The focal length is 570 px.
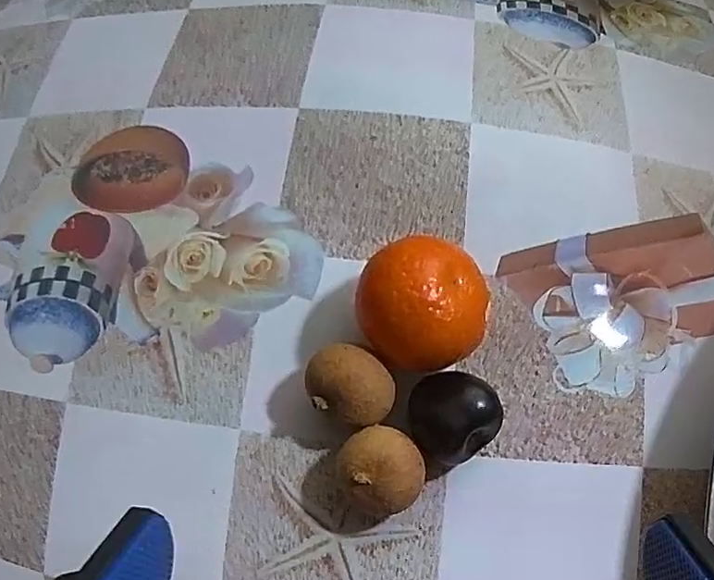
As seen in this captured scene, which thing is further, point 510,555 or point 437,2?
point 437,2

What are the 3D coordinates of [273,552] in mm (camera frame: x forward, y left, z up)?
(161, 27, -80)

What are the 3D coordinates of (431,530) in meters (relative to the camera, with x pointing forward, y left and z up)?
(0.162, -0.022, -0.074)

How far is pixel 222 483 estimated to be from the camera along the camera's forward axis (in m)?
0.170

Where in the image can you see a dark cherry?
(455, 417)

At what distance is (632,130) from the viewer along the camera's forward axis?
0.694ft

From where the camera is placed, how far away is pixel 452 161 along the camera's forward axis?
20.6cm

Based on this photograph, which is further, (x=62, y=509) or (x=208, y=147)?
(x=208, y=147)

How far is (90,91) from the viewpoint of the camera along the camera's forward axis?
230mm

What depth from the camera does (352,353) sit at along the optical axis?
16.0 cm

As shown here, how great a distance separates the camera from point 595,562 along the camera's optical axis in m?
0.155

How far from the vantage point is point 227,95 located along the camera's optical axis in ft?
0.729

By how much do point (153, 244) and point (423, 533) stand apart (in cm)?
13.8

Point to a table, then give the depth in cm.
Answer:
(375,64), 22.4 cm

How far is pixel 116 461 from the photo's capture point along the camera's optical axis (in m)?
0.173

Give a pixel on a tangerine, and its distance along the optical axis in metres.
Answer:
(420, 302), 0.154 metres

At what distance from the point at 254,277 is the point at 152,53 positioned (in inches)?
5.05

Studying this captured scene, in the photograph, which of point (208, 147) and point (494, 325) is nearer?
point (494, 325)

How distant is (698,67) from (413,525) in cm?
24.6

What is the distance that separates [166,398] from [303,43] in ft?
0.511
